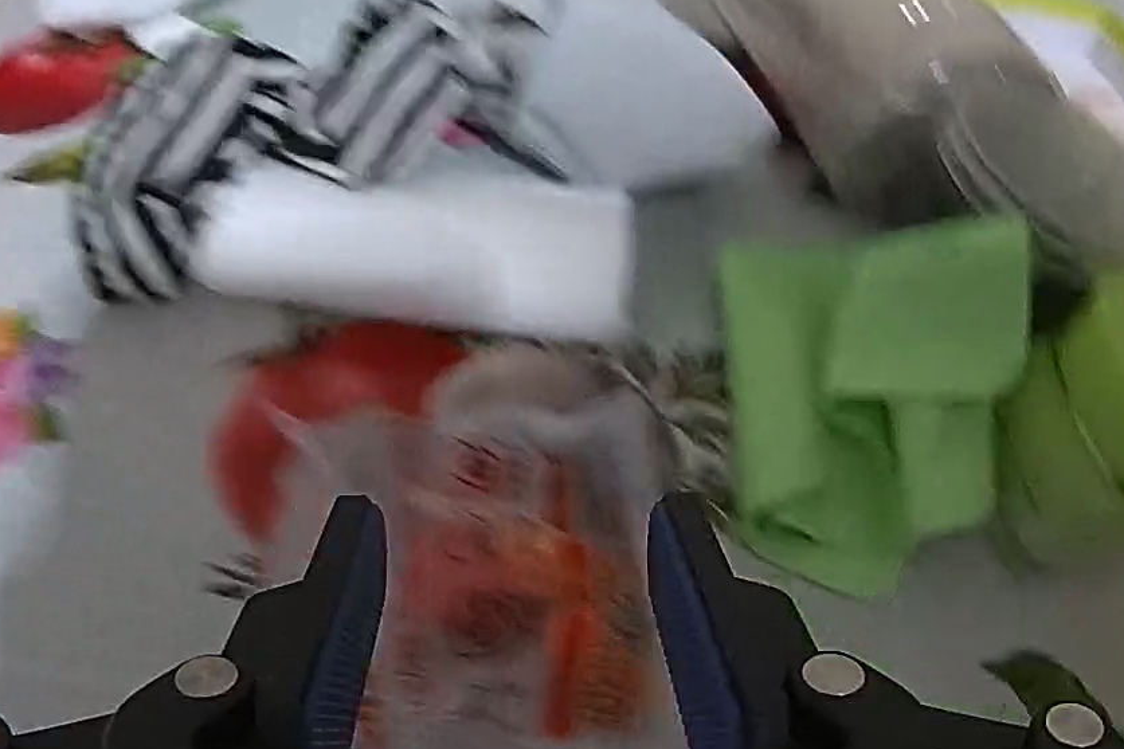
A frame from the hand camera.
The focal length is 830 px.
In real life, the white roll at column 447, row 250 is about 9.9 centimeters long.
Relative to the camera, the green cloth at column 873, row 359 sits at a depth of 16.4 centimeters.
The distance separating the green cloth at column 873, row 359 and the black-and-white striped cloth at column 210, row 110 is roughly 16.1 centimeters.
